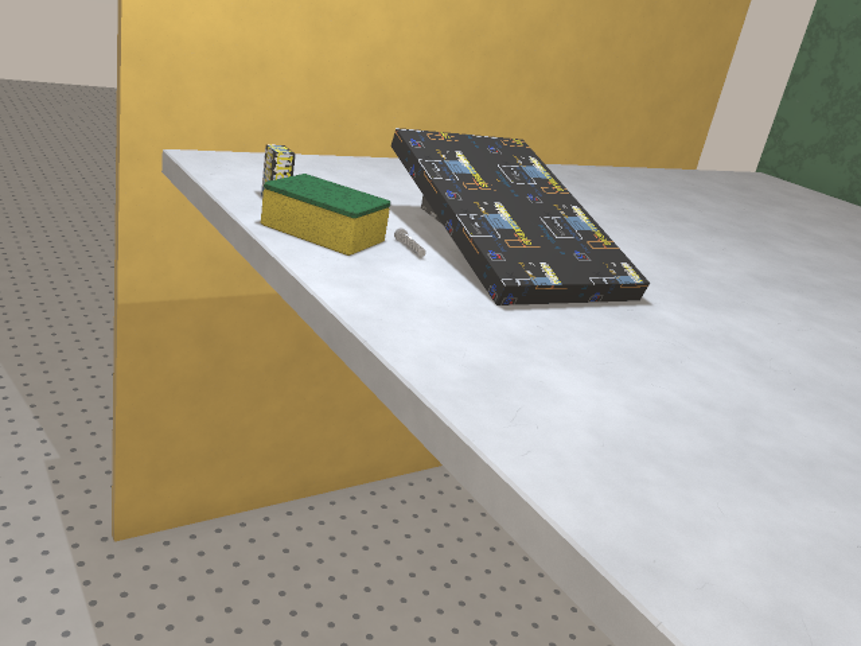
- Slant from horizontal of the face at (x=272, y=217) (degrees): 90°
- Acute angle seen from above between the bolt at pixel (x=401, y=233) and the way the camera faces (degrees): 31°
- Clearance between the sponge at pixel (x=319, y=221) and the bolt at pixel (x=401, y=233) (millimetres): 12 mm
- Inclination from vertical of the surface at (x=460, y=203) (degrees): 74°
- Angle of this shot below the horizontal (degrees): 24°
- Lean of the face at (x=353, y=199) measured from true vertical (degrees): 90°
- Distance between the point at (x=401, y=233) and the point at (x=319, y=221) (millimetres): 89 mm
